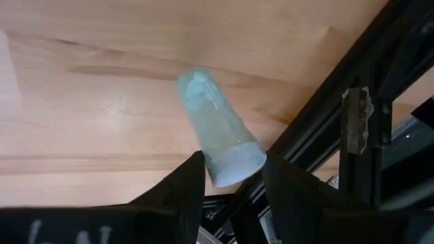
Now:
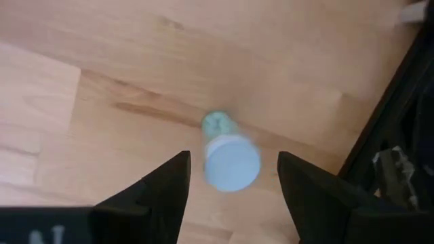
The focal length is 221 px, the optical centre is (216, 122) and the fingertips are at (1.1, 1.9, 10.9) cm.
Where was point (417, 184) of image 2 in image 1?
[371, 123]
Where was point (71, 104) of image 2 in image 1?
[12, 74]
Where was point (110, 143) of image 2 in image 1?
[78, 106]
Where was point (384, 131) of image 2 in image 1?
[359, 68]
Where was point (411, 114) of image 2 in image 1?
[391, 52]
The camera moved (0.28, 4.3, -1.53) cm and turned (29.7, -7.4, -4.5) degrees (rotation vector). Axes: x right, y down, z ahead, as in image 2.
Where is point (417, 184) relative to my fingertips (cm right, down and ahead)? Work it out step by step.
Match in image 1: (371, 123)
Lens distortion: small
Without the rotation = (371, 123) rotated by (-29.7, 7.4, 4.5) degrees = (448, 277)
Shift in y = 277 - 184 = 93 px
Pixels from centre = 277 - 122 = 155 px
Depth = (focal length * move down - pixels from centre * move ahead) / shift = (221 * 4.3 - 155 * (-1.53)) / 93 = (950.3 - (-237.15)) / 93 = 1187.45 / 93 = 12.8 cm
Right of the camera ≈ 11.8 cm
Down from the camera ≈ 3.7 cm
From the fingertips = (right, down, depth) - fingertips = (11.8, 3.7, 12.8) - (1.1, 1.9, 10.9) = (10.7, 1.8, 1.9) cm
Between the fingers? no
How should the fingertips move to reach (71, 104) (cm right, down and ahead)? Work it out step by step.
Match in image 1: (12, 74)
Lens distortion: small
Without the rotation = (12, 74) rotated by (-29.7, 7.4, 4.5) degrees = (58, 177)
Shift in y = 177 - 104 = 73 px
Pixels from centre = 177 - 122 = 55 px
Depth = (focal length * move down - pixels from centre * move ahead) / shift = (221 * 4.3 - 55 * (-1.53)) / 73 = (950.3 - (-84.15)) / 73 = 1034.45 / 73 = 14.2 cm
Right of the camera ≈ -9.5 cm
Down from the camera ≈ -1.2 cm
From the fingertips = (right, down, depth) - fingertips = (-9.5, -1.2, 14.2) - (1.1, 1.9, 10.9) = (-10.6, -3.1, 3.3) cm
Between the fingers? no
